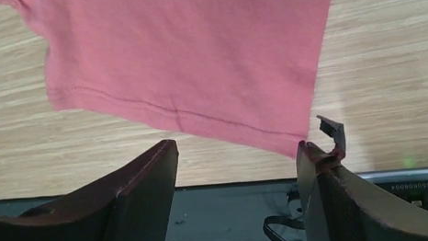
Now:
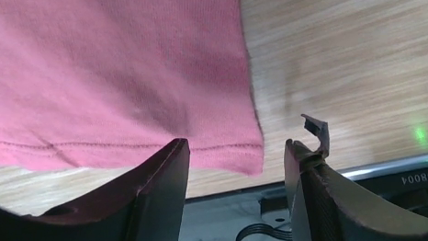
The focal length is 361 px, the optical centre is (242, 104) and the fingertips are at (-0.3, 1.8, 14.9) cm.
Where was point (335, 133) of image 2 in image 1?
[351, 139]
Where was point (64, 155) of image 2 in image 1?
[179, 121]
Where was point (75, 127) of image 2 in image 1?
[199, 100]
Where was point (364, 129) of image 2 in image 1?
[371, 138]
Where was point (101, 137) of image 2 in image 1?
[210, 111]
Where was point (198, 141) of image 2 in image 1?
[268, 125]
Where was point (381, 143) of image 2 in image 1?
[381, 154]
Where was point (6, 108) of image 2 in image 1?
[166, 78]
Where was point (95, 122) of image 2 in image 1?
[212, 99]
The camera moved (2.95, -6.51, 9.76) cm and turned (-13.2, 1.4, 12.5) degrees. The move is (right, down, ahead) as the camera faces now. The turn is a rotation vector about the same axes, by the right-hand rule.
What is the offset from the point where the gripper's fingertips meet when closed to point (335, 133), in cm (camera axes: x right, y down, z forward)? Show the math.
Same point in image 1: (351, 139)
Lens distortion: small
With the camera's turn undone = (351, 139) rotated by (13.2, -1.4, -12.5) degrees = (339, 32)
Parallax in y = 32 − 133 = -101 px
Pixels from centre = 32 − 104 = -72 px
Depth = (focal length × move down − pixels from centre × move ahead) / parallax = (361 × (-6.51) − (-72) × 9.76) / (-101) = (-2350.11 − (-702.72)) / (-101) = -1647.39 / (-101) = 16.3 cm
Right of the camera = (x − centre x) × depth / focal length = (335 − 242) × 16.3 / 361 = 4.2 cm
Down from the camera = (y − centre y) × depth / focal length = (133 − 104) × 16.3 / 361 = 1.3 cm
From the fingertips = (right, down, depth) − fingertips = (4.2, 1.3, 16.3) − (-0.3, 1.8, 14.9) = (4.5, -0.5, 1.4) cm
Between the fingers? maybe
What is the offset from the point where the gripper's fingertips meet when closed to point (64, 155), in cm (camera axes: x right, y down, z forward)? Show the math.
Same point in image 1: (179, 121)
Lens distortion: small
With the camera's turn undone = (179, 121) rotated by (13.2, -1.4, -12.5) degrees = (165, 52)
Parallax in y = 52 − 155 = -103 px
Pixels from centre = 52 − 104 = -52 px
Depth = (focal length × move down − pixels from centre × move ahead) / parallax = (361 × (-6.51) − (-52) × 9.76) / (-103) = (-2350.11 − (-507.52)) / (-103) = -1842.59 / (-103) = 17.9 cm
Right of the camera = (x − centre x) × depth / focal length = (64 − 242) × 17.9 / 361 = -8.8 cm
Down from the camera = (y − centre y) × depth / focal length = (155 − 104) × 17.9 / 361 = 2.5 cm
From the fingertips = (right, down, depth) − fingertips = (-8.8, 2.5, 17.9) − (-0.3, 1.8, 14.9) = (-8.5, 0.7, 3.0) cm
Between the fingers? no
